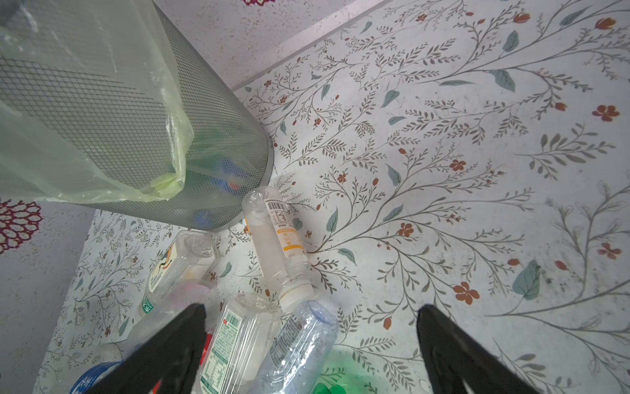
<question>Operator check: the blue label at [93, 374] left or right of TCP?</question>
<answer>Left</answer>
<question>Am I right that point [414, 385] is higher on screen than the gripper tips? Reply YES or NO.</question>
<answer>NO</answer>
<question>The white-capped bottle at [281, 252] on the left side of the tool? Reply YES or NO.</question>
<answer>YES</answer>
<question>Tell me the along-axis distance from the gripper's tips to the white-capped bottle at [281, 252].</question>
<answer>14 centimetres</answer>
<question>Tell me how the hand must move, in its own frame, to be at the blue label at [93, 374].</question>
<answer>Left: 32 centimetres, down: 28 centimetres and forward: 12 centimetres</answer>
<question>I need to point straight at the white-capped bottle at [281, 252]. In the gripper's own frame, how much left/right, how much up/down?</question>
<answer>Left: 3 centimetres and down: 8 centimetres</answer>
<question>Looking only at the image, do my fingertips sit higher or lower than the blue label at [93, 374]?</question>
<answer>Higher</answer>
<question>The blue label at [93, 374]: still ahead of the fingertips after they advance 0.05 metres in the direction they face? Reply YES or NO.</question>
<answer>YES</answer>
